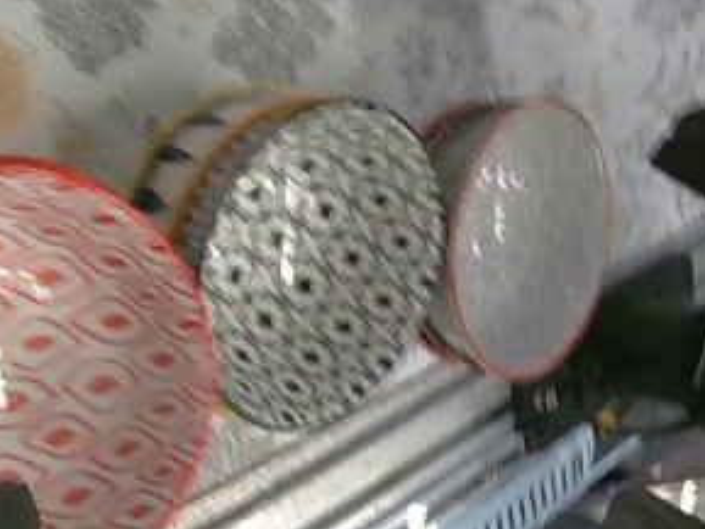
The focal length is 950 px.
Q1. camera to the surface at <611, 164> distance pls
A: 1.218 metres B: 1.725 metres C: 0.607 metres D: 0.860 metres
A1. C

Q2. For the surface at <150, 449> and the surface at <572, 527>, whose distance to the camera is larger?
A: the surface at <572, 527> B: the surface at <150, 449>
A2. A

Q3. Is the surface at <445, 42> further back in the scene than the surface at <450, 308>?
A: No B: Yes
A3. B

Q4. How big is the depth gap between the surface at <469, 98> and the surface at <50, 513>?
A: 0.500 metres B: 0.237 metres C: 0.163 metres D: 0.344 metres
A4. B

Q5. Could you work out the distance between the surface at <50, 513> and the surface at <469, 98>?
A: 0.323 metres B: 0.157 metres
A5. A

